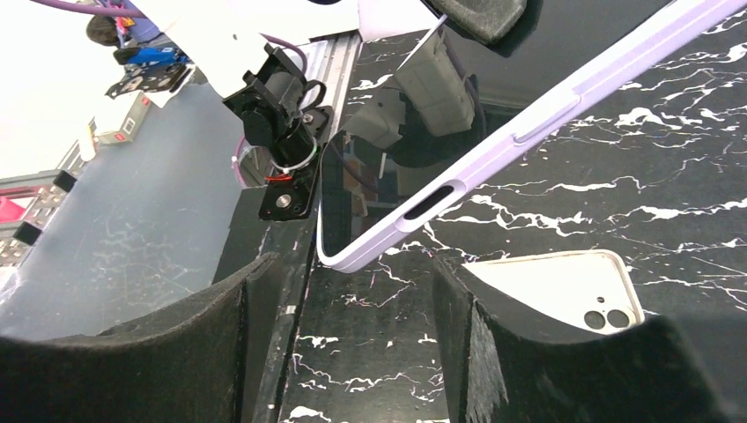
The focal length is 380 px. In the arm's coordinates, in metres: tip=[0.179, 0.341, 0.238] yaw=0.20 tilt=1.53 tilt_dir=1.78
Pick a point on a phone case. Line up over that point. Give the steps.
Phone case: pixel (688, 17)
Spot straight below the gripper: (354, 260)
Gap right in the picture ≈ 0.094 m
Gap up in the picture ≈ 0.000 m
Picture right, in the arm's axes = (cos(yaw), sin(yaw)) = (cos(0.20), sin(0.20)) = (0.980, 0.199)
Picture up, in the arm's axes = (-sin(yaw), cos(yaw)) = (-0.199, 0.980)
Move = gap right · picture right + gap up · picture up = 0.094 · (0.980, 0.199) + 0.000 · (-0.199, 0.980) = (0.092, 0.019) m
New position = tip + move = (0.179, 0.341) + (0.092, 0.019) = (0.271, 0.360) m
Length of the move = √(0.092² + 0.019²) = 0.094 m
Lined up before the move (within 0.02 m)? 0.094 ≥ 0.02, so no
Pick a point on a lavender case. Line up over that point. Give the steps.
Lavender case: pixel (447, 109)
Spot straight below the gripper: (354, 260)
Gap right in the picture ≈ 0.044 m
Gap up in the picture ≈ 0.023 m
Picture right, in the arm's axes = (cos(yaw), sin(yaw)) = (cos(0.20), sin(0.20)) = (0.980, 0.199)
Picture up, in the arm's axes = (-sin(yaw), cos(yaw)) = (-0.199, 0.980)
Move = gap right · picture right + gap up · picture up = 0.044 · (0.980, 0.199) + 0.023 · (-0.199, 0.980) = (0.039, 0.031) m
New position = tip + move = (0.179, 0.341) + (0.039, 0.031) = (0.218, 0.372) m
Length of the move = √(0.039² + 0.031²) = 0.050 m
Lined up before the move (within 0.02 m)? 0.050 ≥ 0.02, so no
